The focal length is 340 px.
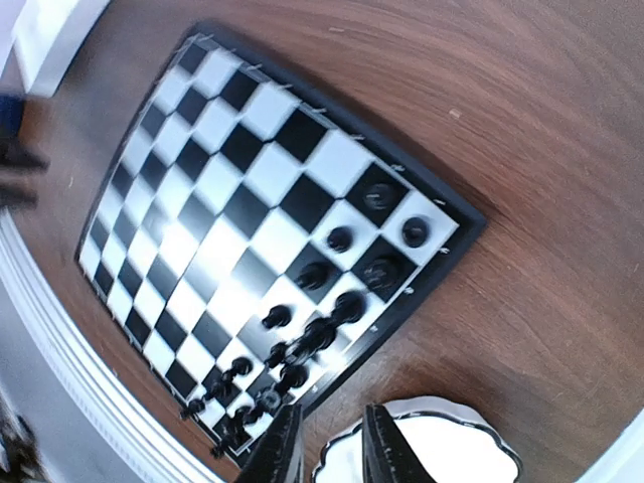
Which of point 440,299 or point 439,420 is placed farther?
point 440,299

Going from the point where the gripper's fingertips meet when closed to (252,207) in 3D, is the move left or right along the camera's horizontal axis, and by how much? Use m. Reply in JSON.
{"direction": "left", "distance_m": 0.053}

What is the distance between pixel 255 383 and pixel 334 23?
0.275m

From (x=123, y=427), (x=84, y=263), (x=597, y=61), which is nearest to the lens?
(x=597, y=61)

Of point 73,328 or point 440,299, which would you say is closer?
point 440,299

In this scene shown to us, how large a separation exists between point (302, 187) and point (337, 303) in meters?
0.076

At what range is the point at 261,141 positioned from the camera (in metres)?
0.224

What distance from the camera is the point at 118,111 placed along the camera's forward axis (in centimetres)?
29.1

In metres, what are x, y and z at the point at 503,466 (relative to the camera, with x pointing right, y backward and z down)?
(0.108, -0.158, 0.139)

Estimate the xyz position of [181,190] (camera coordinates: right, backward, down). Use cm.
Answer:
(-11.3, -24.6, -3.7)

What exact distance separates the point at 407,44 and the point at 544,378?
24.9 centimetres

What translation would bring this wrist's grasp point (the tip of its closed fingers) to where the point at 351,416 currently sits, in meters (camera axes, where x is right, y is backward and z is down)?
(0.016, -0.138, 0.077)

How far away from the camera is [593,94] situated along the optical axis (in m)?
0.169

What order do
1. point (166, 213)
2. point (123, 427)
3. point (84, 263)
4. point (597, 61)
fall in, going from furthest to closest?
1. point (123, 427)
2. point (84, 263)
3. point (166, 213)
4. point (597, 61)

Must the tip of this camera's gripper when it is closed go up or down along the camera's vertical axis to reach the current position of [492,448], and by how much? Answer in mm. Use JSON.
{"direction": "down", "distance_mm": 69}

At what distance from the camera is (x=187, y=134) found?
243 mm

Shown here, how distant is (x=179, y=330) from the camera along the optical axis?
25.4 cm

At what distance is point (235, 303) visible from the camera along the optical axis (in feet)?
0.771

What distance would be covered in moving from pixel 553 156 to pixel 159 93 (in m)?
0.308

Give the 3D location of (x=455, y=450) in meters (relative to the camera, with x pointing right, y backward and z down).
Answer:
(0.077, -0.168, 0.127)

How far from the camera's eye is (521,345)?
0.192 meters

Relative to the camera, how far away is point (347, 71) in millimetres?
220

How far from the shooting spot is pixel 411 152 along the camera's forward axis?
211 millimetres

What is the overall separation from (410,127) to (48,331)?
513mm

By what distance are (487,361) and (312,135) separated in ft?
0.617

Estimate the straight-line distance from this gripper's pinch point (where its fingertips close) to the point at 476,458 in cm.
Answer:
13.8

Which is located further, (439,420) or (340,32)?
(340,32)
